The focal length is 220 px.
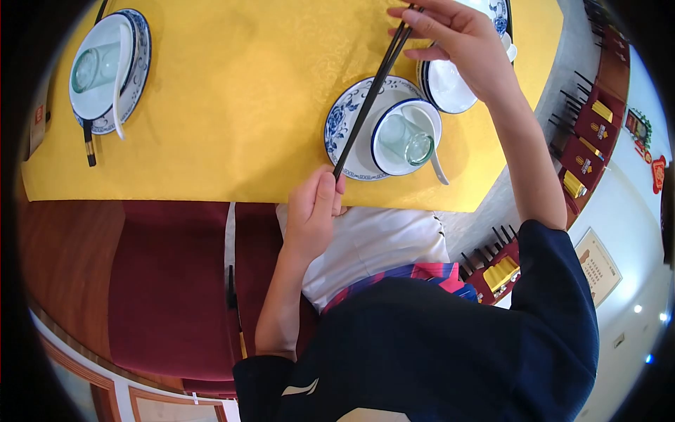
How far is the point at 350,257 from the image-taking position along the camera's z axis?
476 millimetres

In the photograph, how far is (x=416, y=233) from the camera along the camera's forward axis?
1.506 ft

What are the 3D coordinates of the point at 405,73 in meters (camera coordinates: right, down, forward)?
(0.076, -0.192, 0.238)

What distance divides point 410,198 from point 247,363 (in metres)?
0.437

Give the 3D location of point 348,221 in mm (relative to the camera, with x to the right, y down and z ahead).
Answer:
(-1, 13, 495)

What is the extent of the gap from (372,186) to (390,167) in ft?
0.262

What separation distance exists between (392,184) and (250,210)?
1.483 feet

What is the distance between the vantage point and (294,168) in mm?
293

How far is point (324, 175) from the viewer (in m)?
0.241

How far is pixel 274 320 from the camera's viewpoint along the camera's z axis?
0.296 meters

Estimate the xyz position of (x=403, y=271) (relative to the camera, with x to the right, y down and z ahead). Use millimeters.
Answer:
(113, 115, 426)

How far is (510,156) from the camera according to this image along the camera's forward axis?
199mm

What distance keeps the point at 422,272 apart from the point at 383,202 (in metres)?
0.168

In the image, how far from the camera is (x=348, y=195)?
1.192 feet

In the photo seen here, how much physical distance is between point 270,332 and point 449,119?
470mm

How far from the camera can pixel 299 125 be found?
0.254m

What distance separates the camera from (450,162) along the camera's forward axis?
1.301ft
